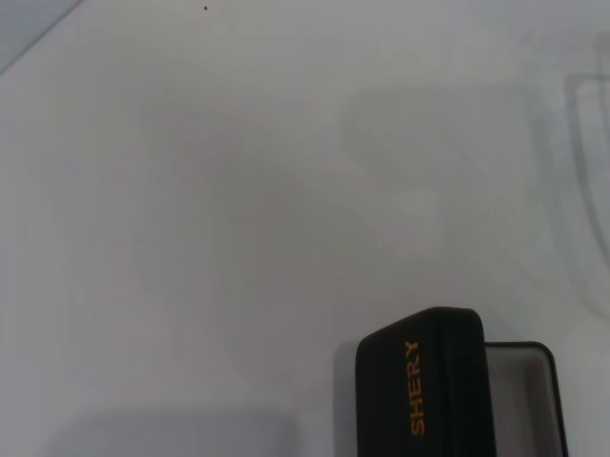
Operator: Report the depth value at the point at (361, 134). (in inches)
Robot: 17.4
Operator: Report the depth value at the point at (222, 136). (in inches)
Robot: 17.5
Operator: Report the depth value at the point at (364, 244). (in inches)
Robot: 16.2
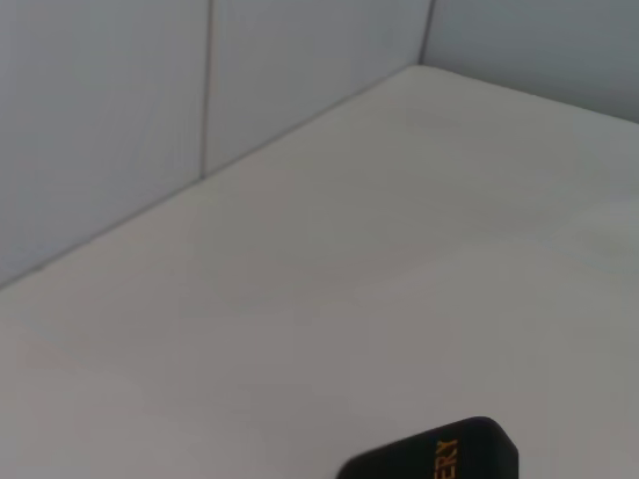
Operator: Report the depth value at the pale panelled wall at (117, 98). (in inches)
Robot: 15.0
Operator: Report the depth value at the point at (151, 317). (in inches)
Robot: 14.3
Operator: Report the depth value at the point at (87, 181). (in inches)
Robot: 15.2
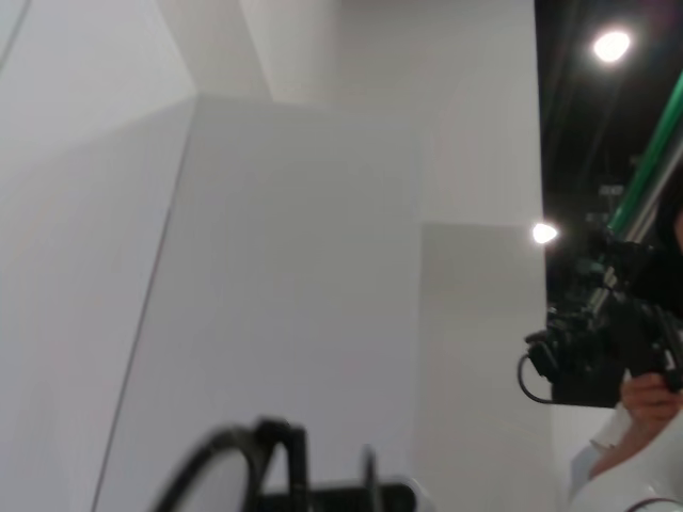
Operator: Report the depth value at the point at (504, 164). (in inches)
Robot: 91.5
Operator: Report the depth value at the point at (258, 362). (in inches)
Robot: 35.7
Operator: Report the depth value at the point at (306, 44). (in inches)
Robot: 78.9
